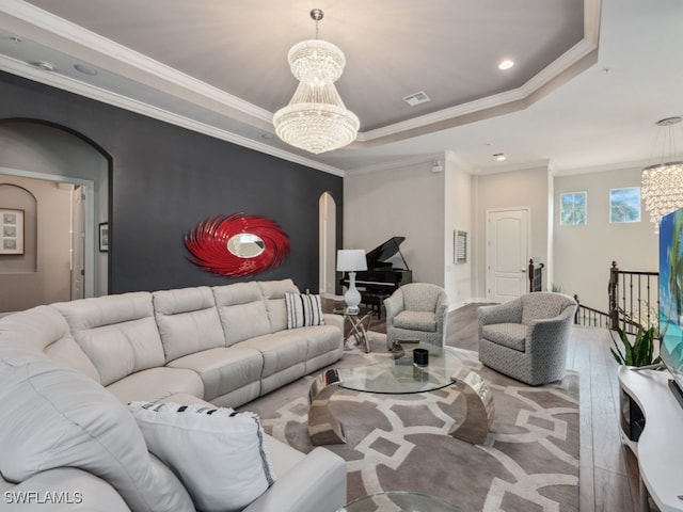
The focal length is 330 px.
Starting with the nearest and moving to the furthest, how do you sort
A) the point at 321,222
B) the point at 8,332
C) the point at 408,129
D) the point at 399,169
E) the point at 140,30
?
the point at 8,332
the point at 140,30
the point at 408,129
the point at 399,169
the point at 321,222

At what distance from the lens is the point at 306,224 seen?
6543 millimetres

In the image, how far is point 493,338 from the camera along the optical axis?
136 inches

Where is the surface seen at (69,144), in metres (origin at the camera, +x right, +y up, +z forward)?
(-3.76, 1.54, 4.54)

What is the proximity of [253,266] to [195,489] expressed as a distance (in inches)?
184

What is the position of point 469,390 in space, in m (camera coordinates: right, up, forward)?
(0.87, -0.92, 2.23)

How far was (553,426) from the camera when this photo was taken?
2.41 meters

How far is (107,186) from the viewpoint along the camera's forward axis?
433 cm

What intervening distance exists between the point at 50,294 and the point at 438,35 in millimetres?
6929

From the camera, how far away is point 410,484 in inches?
71.6

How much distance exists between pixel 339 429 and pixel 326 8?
333cm

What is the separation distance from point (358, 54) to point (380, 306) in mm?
4078

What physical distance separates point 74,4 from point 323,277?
270 inches

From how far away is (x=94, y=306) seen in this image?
2.37m

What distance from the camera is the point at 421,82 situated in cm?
402

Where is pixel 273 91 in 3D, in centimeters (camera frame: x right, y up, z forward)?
(-86, 210, 417)

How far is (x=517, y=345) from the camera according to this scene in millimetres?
3182

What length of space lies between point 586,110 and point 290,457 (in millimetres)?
5212

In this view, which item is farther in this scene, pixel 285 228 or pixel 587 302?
pixel 587 302

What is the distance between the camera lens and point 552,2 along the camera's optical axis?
272 centimetres

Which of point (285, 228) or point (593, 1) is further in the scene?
point (285, 228)

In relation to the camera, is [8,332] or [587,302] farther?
[587,302]

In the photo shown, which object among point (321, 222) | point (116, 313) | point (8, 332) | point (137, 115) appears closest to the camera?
point (8, 332)
